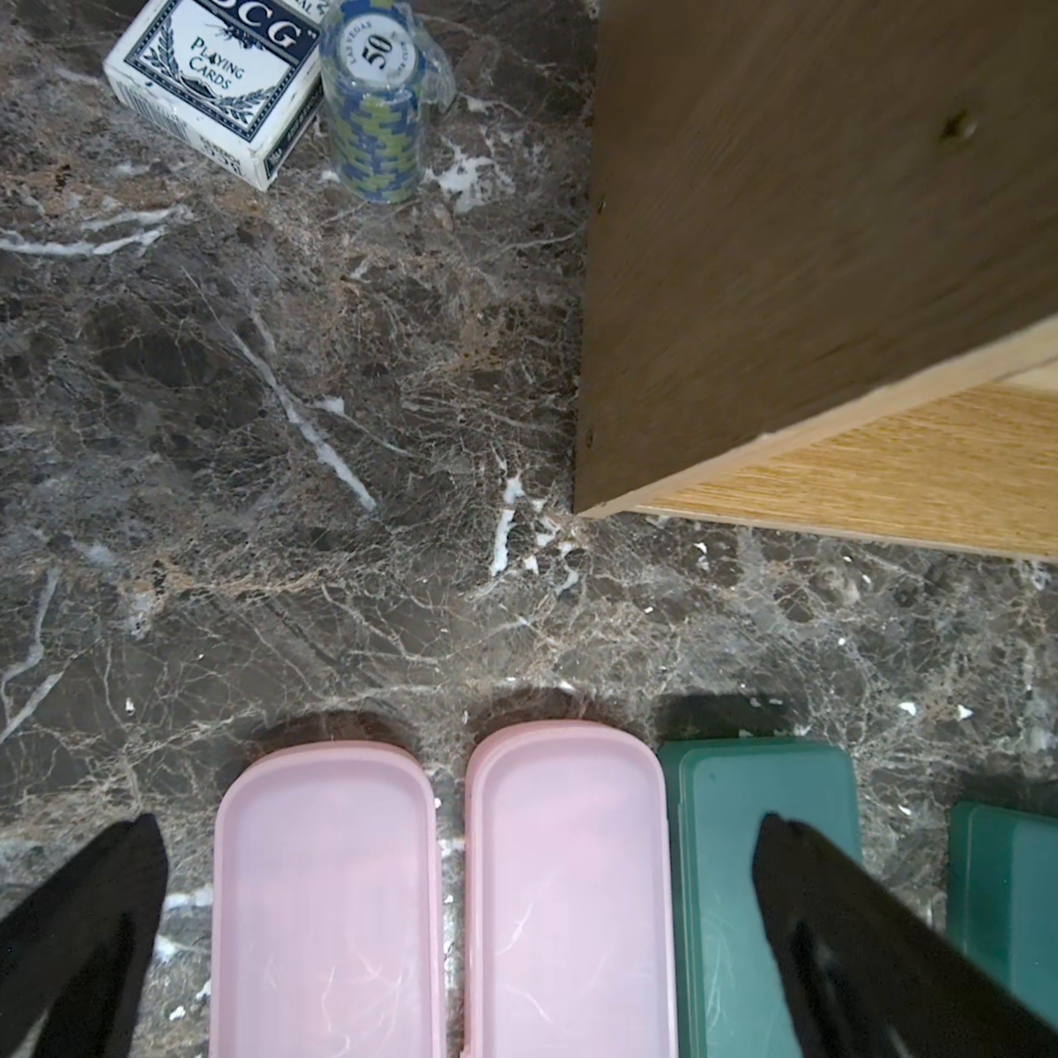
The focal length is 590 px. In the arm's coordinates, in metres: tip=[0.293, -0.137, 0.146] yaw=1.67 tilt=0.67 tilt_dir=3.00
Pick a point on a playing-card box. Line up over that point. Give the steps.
Playing-card box: pixel (215, 81)
Where the gripper would land: (404, 721)
Gap right in the picture ≈ -0.079 m
Gap up in the picture ≈ 0.230 m
Picture right, in the arm's axes = (cos(yaw), sin(yaw)) = (cos(1.67), sin(1.67)) = (-0.099, 0.995)
Picture up, in the arm's axes = (-sin(yaw), cos(yaw)) = (-0.995, -0.099)
Move = gap right * picture right + gap up * picture up = -0.079 * (-0.099, 0.995) + 0.230 * (-0.995, -0.099) = (-0.221, -0.101) m
Goal = tip + move = (0.293, -0.137) + (-0.221, -0.101) = (0.072, -0.238) m
Distance to move = sqrt((-0.221)^2 + (-0.101)^2) = 0.243 m
Lined up before the move (within 0.02 m)? 0.243 >= 0.02, so no
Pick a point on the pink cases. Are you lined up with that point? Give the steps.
Pink cases: pixel (324, 899)
Where the gripper would land: (404, 721)
Gap right in the picture ≈ -0.026 m
Gap up in the picture ≈ -0.050 m
Picture right, in the arm's axes = (cos(yaw), sin(yaw)) = (cos(1.67), sin(1.67)) = (-0.099, 0.995)
Picture up, in the arm's axes = (-sin(yaw), cos(yaw)) = (-0.995, -0.099)
Move = gap right * picture right + gap up * picture up = -0.026 * (-0.099, 0.995) + (-0.050) * (-0.995, -0.099) = (0.052, -0.021) m
Goal = tip + move = (0.293, -0.137) + (0.052, -0.021) = (0.345, -0.158) m
Distance to move = sqrt(0.052^2 + (-0.021)^2) = 0.056 m
Lined up (within 0.02 m)? 0.056 >= 0.02, so no
